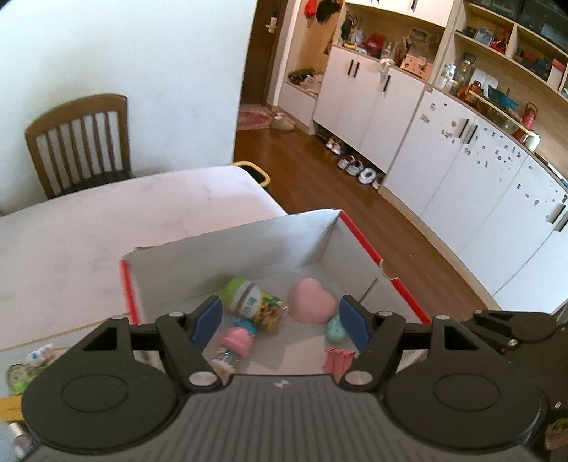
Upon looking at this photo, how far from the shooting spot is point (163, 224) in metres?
0.416

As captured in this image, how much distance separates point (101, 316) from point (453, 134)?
74.41 inches

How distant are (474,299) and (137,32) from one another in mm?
2361

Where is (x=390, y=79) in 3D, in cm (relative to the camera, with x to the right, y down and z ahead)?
(81.0, -117.1, 159.9)

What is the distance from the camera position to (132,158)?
1041 mm

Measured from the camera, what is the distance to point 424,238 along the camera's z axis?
1.783 meters

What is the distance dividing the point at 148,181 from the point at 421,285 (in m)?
1.549

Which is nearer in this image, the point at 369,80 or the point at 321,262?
the point at 321,262

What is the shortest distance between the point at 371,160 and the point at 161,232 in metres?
1.965

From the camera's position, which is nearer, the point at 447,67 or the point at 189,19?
the point at 189,19

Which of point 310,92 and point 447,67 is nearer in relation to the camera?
point 447,67

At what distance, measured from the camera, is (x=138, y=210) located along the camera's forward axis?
42.2 centimetres

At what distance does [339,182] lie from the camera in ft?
6.758

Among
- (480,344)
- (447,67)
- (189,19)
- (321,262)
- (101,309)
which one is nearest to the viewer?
(480,344)

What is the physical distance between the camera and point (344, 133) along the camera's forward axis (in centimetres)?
216.6

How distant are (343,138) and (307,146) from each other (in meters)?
0.358

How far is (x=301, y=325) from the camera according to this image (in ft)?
1.121

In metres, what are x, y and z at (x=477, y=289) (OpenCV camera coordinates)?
(1.383, 0.368, 1.470)

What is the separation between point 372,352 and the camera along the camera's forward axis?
0.237 feet

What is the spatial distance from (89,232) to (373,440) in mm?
478

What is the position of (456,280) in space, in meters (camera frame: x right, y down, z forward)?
(1.223, 0.302, 1.544)

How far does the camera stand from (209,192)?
0.492 meters

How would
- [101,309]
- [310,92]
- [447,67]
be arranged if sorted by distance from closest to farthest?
[101,309], [447,67], [310,92]
